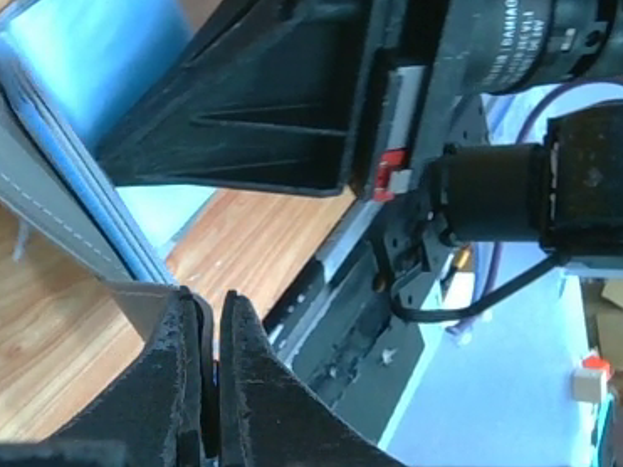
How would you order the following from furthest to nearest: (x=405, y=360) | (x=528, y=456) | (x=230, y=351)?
(x=528, y=456), (x=405, y=360), (x=230, y=351)

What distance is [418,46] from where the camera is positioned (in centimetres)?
21.4

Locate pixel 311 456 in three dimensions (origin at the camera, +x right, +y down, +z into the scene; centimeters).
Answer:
(0.0, 2.2, 7.4)

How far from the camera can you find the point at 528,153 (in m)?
0.454

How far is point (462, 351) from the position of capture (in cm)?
54.3

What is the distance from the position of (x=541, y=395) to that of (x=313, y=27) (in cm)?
61.0

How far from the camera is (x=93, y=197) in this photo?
0.650ft

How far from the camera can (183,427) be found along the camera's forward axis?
0.082 m

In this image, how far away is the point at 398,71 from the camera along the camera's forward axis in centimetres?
21.1

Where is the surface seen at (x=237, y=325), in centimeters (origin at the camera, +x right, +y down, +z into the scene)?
(-1.3, 1.5, 12.0)

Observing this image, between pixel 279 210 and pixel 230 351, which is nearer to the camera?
pixel 230 351

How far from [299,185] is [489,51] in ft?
0.233

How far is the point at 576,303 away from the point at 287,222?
63.2cm

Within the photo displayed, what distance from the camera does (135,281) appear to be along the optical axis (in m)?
0.190

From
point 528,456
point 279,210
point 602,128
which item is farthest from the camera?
point 528,456

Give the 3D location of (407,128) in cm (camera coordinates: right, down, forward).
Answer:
(2.8, -3.2, 22.6)

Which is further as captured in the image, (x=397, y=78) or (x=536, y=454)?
(x=536, y=454)

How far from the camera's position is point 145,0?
0.247 meters

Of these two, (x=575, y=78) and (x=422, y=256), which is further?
(x=422, y=256)

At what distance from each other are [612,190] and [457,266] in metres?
0.145

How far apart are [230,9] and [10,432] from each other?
0.146 meters

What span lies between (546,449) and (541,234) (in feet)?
1.275

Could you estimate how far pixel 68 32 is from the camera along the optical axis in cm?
22.0
